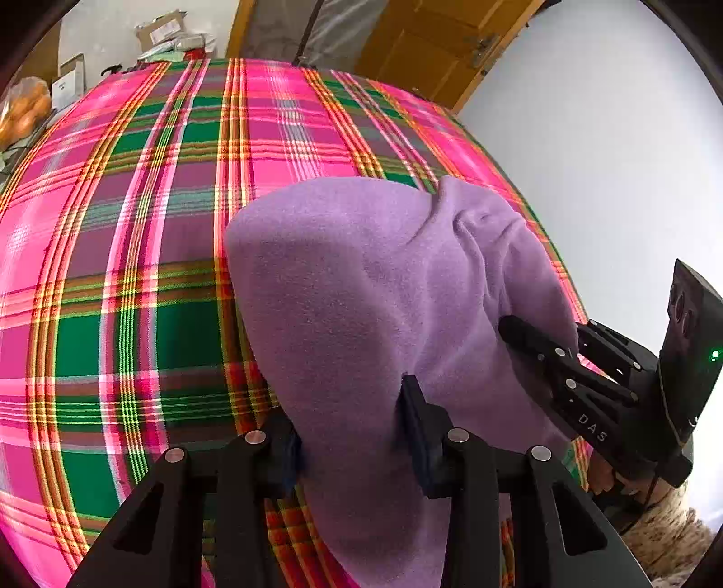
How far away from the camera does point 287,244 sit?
0.369 feet

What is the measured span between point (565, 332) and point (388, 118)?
0.36m

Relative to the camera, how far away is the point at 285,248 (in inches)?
4.39

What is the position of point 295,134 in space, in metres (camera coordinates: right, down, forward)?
(-0.065, -0.178, 0.236)

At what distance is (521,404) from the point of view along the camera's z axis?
0.14 m

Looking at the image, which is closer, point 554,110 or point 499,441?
point 499,441

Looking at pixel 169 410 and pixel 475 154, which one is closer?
pixel 169 410

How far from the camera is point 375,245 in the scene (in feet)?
0.45

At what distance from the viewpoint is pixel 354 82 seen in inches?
15.05

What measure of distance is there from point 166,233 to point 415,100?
0.54m

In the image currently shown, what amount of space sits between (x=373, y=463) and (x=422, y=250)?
110 millimetres

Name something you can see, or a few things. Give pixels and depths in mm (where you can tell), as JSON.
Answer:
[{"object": "fuzzy sleeve", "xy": [669, 534]}, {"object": "purple fleece garment", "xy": [362, 281], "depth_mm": 118}]

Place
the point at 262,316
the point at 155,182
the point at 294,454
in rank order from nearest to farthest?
the point at 294,454 → the point at 262,316 → the point at 155,182

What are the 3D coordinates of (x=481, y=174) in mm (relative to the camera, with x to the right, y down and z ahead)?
(185, -207, 361)

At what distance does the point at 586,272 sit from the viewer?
73.1 cm

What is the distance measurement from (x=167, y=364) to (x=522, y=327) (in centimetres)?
20.3

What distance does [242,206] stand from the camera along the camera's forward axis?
0.17 m

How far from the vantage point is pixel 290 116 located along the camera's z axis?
0.25 meters
